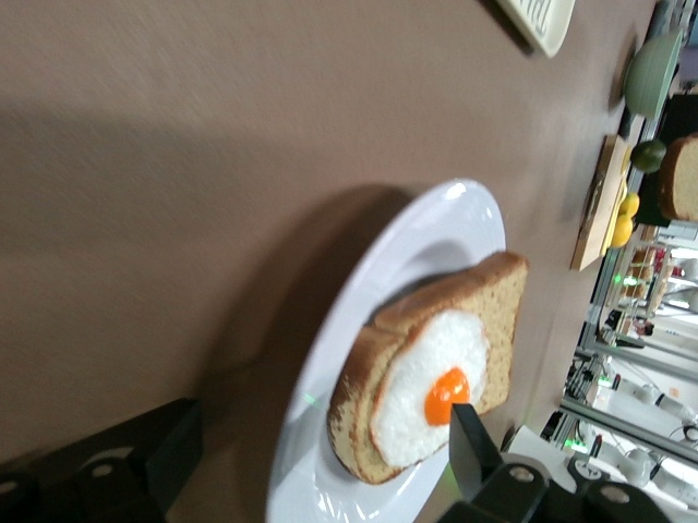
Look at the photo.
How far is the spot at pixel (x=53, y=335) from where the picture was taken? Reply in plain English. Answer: Depth: 10.5 centimeters.
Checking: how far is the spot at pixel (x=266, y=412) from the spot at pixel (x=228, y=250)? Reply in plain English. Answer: I get 7.9 centimeters.
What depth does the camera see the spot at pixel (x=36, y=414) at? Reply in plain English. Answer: Looks like 10.7 centimeters.
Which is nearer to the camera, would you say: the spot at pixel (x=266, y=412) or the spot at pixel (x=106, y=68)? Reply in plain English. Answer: Going with the spot at pixel (x=106, y=68).
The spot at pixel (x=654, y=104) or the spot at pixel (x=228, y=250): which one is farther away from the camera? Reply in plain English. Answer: The spot at pixel (x=654, y=104) is more distant.
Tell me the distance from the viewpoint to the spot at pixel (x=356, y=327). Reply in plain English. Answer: The spot at pixel (x=356, y=327) sits about 15.8 centimeters away.
